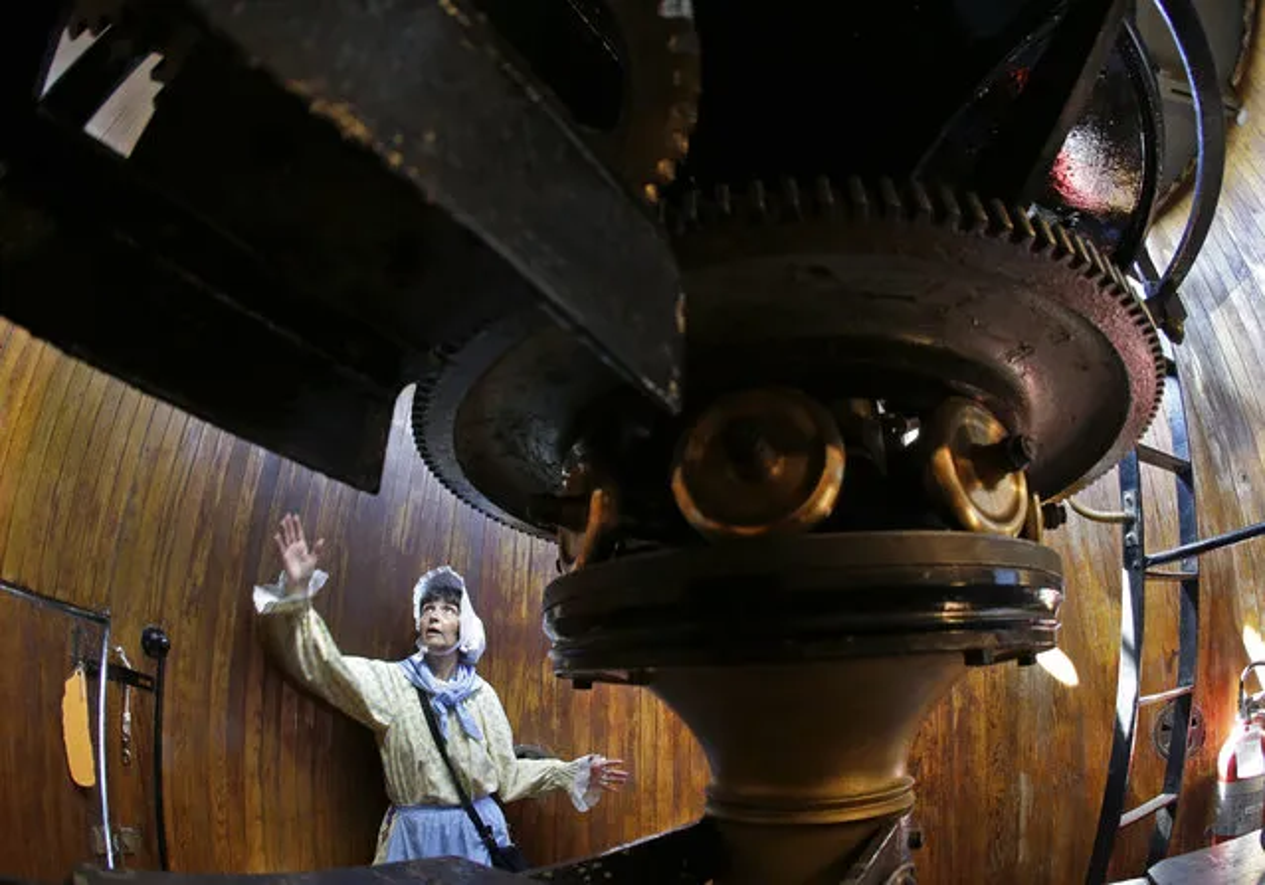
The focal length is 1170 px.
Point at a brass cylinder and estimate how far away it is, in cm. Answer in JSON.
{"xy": [759, 466], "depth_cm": 122.6}
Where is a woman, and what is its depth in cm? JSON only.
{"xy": [406, 721], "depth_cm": 320.9}
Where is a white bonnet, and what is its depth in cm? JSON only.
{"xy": [468, 612], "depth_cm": 338.3}
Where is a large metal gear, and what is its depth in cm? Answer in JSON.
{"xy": [830, 335], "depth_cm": 125.8}
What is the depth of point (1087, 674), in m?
3.753
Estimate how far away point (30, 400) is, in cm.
231.8
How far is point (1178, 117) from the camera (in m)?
3.500
